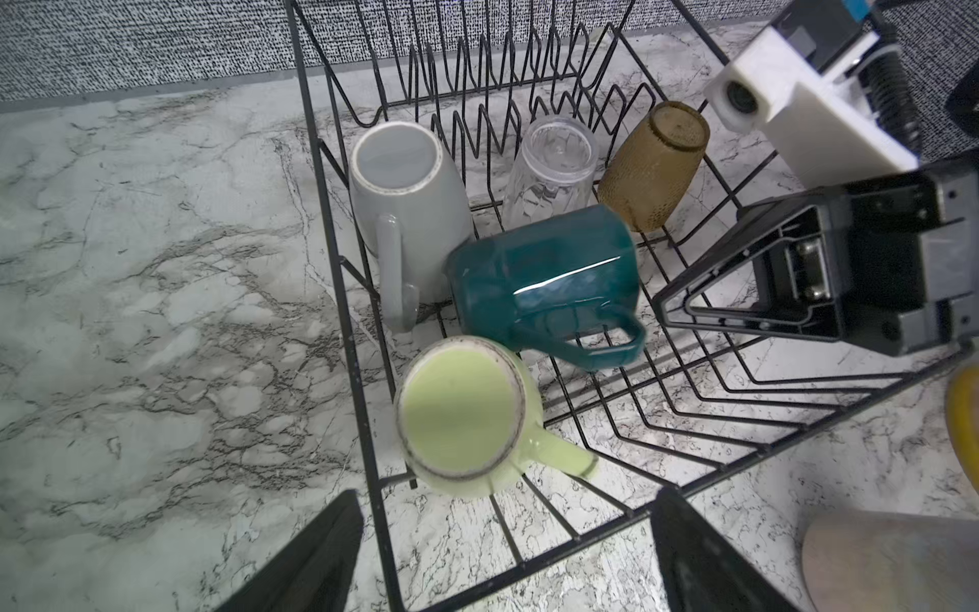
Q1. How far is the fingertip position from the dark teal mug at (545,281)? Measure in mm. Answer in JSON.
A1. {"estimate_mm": 113}

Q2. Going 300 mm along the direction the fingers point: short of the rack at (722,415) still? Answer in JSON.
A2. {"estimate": false}

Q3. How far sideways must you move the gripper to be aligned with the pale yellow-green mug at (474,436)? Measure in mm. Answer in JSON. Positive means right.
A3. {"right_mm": -10}

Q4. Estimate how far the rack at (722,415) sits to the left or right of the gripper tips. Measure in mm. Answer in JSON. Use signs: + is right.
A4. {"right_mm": 185}

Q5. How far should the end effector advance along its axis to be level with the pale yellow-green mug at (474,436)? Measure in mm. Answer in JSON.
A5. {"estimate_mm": 34}

